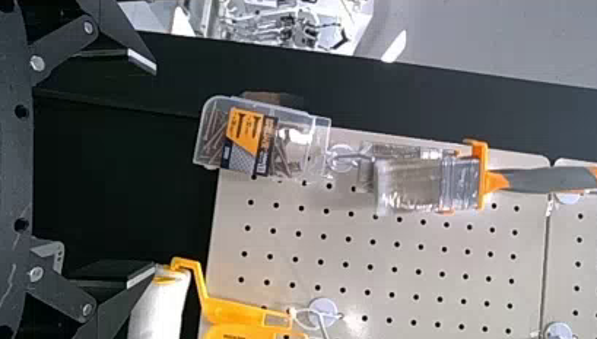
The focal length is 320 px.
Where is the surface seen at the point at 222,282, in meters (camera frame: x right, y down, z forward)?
(-0.085, 0.127, 0.354)

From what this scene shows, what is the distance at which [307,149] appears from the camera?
29.5 centimetres

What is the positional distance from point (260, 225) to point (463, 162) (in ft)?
0.715

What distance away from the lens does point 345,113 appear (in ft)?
1.300

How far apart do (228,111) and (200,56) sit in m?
0.147

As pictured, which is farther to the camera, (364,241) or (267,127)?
(364,241)

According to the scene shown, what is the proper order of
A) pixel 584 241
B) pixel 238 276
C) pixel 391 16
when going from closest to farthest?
pixel 238 276 < pixel 584 241 < pixel 391 16

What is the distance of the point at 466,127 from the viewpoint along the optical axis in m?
0.408

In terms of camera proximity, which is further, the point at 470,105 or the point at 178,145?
the point at 470,105

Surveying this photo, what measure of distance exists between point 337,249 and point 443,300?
0.139 m

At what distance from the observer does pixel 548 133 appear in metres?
0.417

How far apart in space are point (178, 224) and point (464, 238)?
0.339 m

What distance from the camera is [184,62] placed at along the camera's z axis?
385 millimetres

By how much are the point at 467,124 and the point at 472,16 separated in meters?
1.280

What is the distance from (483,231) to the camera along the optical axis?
1.242 feet

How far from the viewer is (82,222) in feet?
1.174

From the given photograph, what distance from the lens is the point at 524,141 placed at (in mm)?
413

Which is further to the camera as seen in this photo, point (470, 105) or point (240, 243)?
point (470, 105)

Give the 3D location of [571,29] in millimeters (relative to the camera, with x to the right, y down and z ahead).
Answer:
(1227, -628, 1408)

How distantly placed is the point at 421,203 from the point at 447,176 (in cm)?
3.4

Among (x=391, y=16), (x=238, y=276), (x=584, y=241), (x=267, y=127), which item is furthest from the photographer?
(x=391, y=16)

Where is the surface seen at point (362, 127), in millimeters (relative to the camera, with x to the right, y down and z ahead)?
(80, -52, 396)

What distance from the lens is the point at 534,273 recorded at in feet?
1.246
